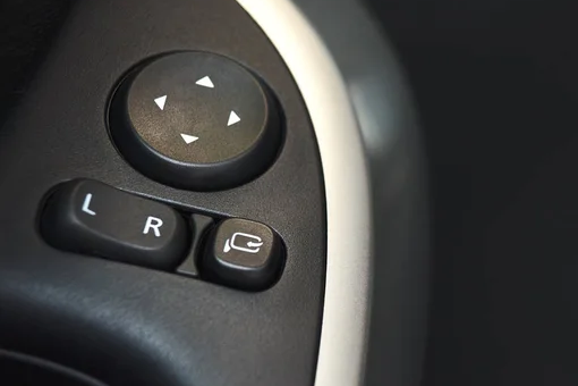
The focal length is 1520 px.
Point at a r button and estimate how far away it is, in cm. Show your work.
Pixel: (113, 225)
Opposite edges: (45, 208), (187, 243)
Span in pixels = √((187 - 45)² + (243 - 208)²) = 146 px
Real span ≈ 2.3 cm
Depth = focal length · real span / span in pixels = 1520 · 2.3 / 146 = 23.9 cm
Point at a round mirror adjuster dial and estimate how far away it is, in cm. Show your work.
Pixel: (195, 120)
Opposite edges: (111, 107), (279, 136)
Span in pixels = √((279 - 111)² + (136 - 107)²) = 170 px
Real span ≈ 2.9 cm
Depth = focal length · real span / span in pixels = 1520 · 2.9 / 170 = 25.9 cm
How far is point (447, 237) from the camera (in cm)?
27.3
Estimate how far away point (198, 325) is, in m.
0.24
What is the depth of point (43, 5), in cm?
27.1
